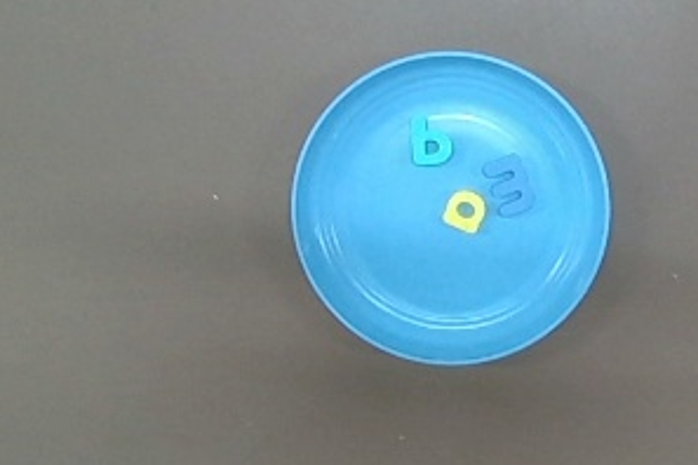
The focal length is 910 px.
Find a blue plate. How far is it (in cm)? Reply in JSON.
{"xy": [452, 196], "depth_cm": 58.0}
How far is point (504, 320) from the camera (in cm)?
58.6
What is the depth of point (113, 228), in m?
0.59
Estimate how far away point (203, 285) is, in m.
0.60
